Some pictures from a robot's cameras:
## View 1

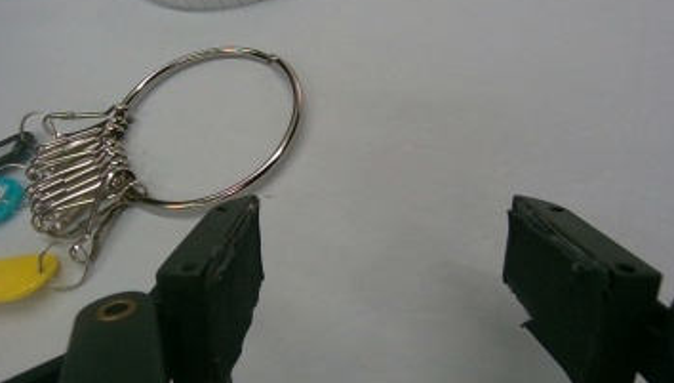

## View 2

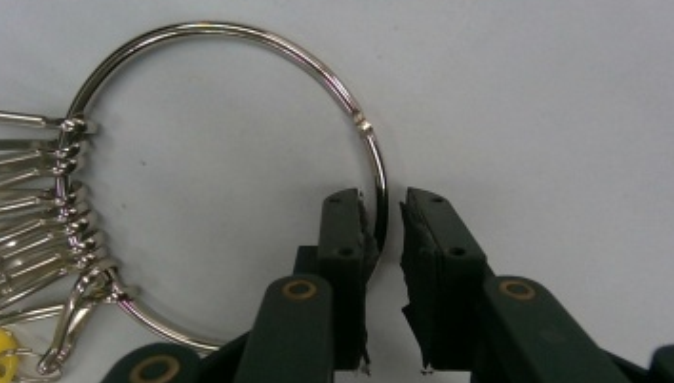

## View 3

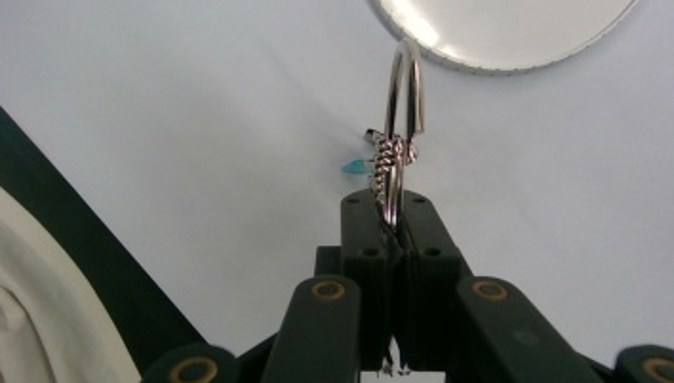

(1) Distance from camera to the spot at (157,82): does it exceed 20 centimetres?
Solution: Yes.
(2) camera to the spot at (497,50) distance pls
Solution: Around 23.4 centimetres.
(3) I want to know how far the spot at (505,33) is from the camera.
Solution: Around 23.3 centimetres.
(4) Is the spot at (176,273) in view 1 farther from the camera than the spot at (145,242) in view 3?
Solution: No.
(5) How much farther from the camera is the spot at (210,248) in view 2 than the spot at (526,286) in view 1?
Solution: 3.1 centimetres.
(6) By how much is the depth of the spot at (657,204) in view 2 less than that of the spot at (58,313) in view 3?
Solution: 23.8 centimetres.
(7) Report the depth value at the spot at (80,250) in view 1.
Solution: Around 15.3 centimetres.
